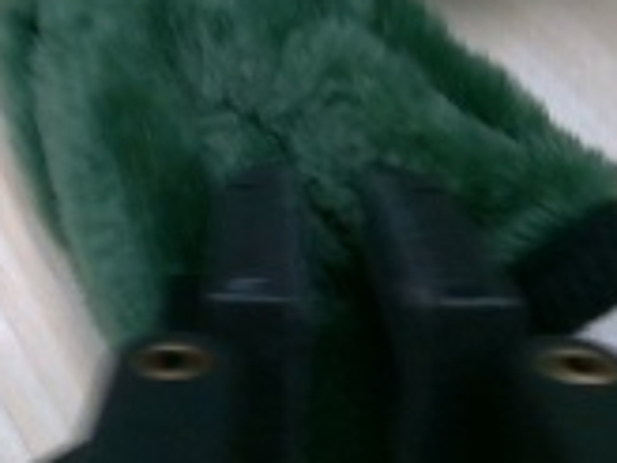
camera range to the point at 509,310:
0.073 m
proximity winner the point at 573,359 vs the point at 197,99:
The point at 573,359
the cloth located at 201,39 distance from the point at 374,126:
0.026 m
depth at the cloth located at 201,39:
0.106 m
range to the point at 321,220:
0.095 m
